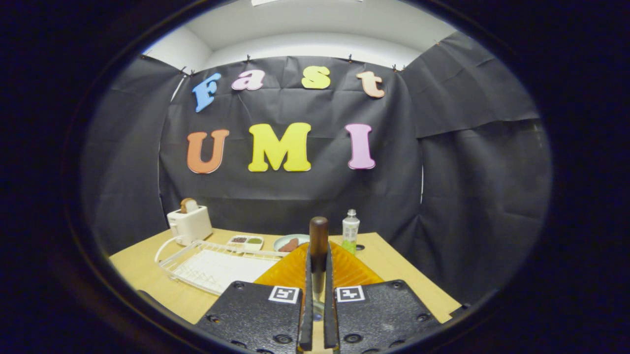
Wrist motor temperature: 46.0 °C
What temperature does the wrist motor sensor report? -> 46.0 °C
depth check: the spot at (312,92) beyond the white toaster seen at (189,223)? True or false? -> true
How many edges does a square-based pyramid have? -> A square-based pyramid has eight edges.
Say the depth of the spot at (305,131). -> 82.7 cm
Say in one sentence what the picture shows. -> The picture shows a gripper's view of a tabletop with kitchen items in front of a black backdrop decorated with colourful letters.
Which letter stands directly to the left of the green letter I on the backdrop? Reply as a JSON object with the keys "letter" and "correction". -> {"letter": "M", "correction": "The letter I is pinkish purple, not green."}
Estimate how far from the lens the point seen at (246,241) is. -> 58.8 cm
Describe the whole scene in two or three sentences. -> A fisheye view shows a light wooden table with a white toaster, a clear tray, a couple of dishes and a bottle on it. Behind the table, black cloth is hung with colourful letters spelling "Fast UMI". A black gripper with amber-coloured fingers reaches in from the bottom, with a dark brown, rod-like object upright between them.
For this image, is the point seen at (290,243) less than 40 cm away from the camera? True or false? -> false
